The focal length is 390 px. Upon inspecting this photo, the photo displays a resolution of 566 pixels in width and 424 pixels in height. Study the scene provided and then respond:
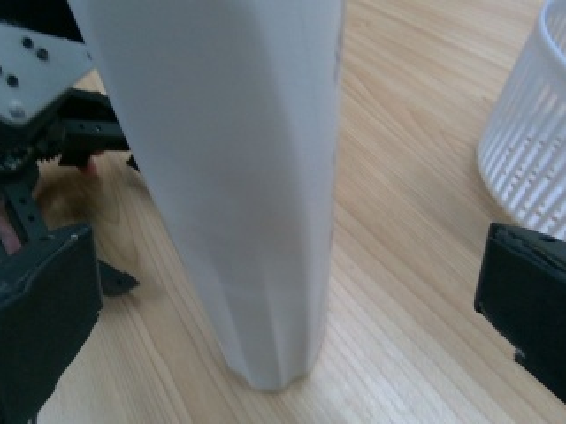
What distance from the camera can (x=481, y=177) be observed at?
0.863 ft

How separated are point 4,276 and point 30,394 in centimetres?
2.0

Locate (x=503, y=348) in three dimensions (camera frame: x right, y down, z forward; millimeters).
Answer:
(106, 67, 195)

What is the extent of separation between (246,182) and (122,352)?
15.7 cm

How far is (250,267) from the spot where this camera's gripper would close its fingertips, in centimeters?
1.5

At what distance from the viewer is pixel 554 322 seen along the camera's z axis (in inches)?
2.78

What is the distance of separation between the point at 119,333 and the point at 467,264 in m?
0.199

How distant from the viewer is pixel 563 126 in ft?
0.618

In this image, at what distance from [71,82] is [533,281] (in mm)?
183

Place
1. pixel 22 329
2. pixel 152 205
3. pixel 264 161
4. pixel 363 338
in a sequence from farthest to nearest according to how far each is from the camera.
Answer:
pixel 152 205 > pixel 363 338 > pixel 264 161 > pixel 22 329

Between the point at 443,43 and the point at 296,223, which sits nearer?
the point at 296,223

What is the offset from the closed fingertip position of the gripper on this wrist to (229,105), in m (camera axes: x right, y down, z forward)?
(-0.011, -0.028, -0.034)

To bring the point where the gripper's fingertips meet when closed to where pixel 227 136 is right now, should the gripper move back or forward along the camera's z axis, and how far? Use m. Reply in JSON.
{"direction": "back", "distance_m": 0.029}

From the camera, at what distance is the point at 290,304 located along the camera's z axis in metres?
0.135

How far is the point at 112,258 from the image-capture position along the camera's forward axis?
239 mm

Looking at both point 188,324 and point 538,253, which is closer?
point 538,253

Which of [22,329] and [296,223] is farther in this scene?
[296,223]

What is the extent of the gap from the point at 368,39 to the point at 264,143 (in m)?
0.342

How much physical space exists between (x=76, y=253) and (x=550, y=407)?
0.206 m

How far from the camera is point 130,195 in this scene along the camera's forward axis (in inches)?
10.73

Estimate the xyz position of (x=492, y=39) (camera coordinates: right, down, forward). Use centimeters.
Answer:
(18.9, -15.7, 36.3)

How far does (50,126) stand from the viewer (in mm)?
202

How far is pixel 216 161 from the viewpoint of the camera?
0.088 metres

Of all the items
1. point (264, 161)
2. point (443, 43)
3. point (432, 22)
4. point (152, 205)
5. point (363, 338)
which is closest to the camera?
point (264, 161)

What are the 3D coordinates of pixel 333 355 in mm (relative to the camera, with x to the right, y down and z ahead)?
(25, 73, 196)

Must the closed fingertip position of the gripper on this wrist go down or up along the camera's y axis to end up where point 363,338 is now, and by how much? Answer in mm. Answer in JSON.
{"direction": "down", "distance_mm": 59}

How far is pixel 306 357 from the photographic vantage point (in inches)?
6.80
